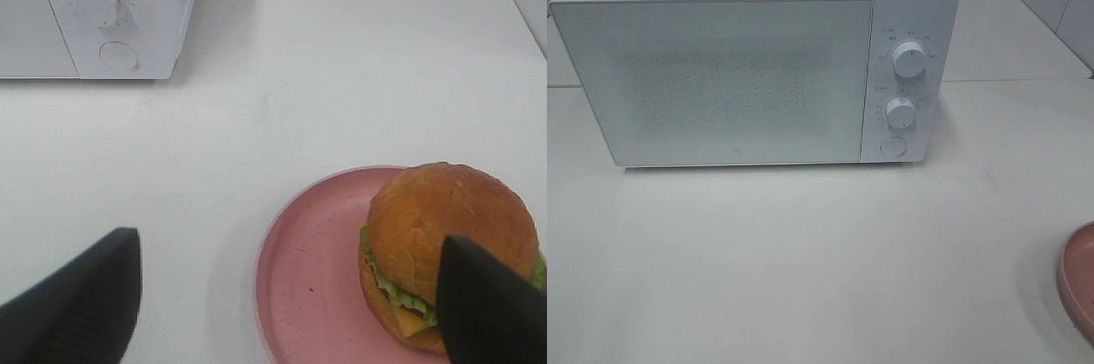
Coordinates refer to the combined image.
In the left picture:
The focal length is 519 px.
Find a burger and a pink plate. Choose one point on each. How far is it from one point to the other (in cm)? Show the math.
Burger: pixel (443, 216), depth ≈ 30.1 cm
Pink plate: pixel (306, 303), depth ≈ 36.9 cm
Gap across the image ≈ 10.6 cm
Depth gap = 36.9 - 30.1 = 6.8 cm
Straight-line distance = √(gap across the image² + depth gap²) = √(10.6² + 6.8²) = 12.6 cm
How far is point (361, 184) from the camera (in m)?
0.435
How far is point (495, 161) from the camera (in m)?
0.459
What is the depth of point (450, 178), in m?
0.321
